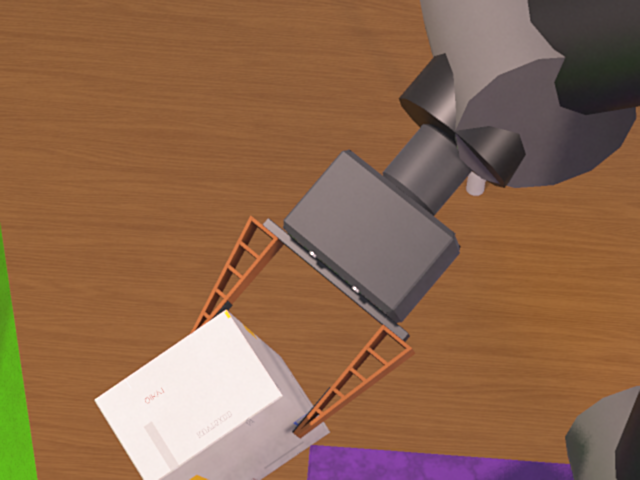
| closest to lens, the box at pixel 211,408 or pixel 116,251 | The box at pixel 211,408. |
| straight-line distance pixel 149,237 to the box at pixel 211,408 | 1.80 meters. |
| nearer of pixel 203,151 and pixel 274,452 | Pixel 274,452. |
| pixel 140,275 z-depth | 2.74 meters. |
